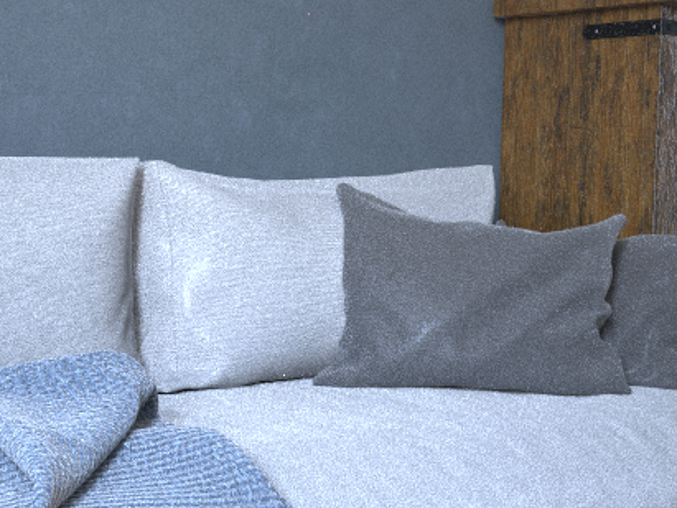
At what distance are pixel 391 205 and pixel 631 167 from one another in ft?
2.44

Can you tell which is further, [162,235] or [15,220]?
[162,235]

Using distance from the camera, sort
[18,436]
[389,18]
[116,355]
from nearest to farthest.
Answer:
1. [18,436]
2. [116,355]
3. [389,18]

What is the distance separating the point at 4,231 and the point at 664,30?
1592mm

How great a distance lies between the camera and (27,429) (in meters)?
1.55

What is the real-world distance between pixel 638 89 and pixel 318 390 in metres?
1.13

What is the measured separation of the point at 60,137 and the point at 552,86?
121 centimetres

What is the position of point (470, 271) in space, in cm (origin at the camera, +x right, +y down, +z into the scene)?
(21, 3, 241)

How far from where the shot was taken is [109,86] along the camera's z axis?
2.62 meters

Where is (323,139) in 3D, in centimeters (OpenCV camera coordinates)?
(-3, -23, 300)

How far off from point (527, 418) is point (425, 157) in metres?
1.11

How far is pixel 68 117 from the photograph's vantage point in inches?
101

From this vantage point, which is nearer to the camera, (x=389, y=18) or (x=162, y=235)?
(x=162, y=235)

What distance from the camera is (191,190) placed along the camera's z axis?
2343 mm

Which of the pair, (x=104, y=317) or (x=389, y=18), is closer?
(x=104, y=317)

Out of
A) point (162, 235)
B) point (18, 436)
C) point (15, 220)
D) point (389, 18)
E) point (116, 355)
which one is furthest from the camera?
point (389, 18)

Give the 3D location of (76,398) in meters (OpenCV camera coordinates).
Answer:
(-0.32, 0.18, 1.77)

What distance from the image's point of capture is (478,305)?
93.6 inches

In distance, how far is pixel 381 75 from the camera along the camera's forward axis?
3.11 metres

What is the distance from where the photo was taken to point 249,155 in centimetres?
286

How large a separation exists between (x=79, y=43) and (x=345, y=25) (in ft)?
2.18

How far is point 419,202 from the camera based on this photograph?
2721 mm

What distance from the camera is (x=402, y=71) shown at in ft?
10.4
